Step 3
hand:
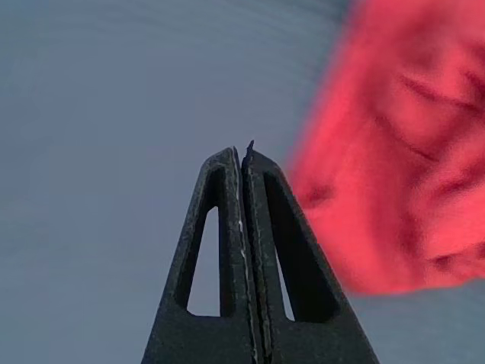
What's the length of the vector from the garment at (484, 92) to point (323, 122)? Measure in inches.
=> 3.6 inches
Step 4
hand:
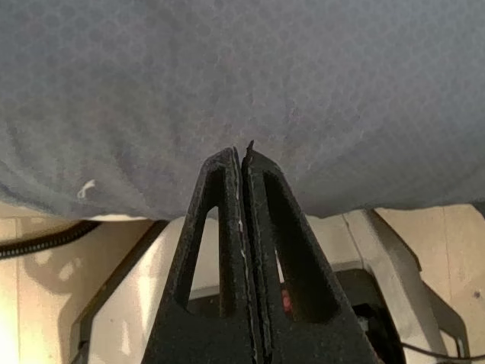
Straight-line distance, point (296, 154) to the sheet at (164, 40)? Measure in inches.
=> 3.8 inches
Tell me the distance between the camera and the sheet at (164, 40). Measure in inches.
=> 8.6 inches
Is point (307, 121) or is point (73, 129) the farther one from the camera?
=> point (307, 121)
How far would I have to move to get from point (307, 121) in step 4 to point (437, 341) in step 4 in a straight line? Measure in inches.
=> 19.7 inches
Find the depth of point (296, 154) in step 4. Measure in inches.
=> 10.9 inches
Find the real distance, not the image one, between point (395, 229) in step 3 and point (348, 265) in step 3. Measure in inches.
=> 1.3 inches
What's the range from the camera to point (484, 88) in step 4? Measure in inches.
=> 12.4 inches
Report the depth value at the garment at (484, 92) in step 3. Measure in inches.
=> 11.4 inches
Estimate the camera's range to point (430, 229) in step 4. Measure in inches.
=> 38.7 inches
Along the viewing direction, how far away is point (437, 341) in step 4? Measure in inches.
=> 25.8 inches
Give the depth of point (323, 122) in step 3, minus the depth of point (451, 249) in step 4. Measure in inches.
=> -29.3 inches
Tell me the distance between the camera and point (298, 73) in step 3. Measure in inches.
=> 11.2 inches
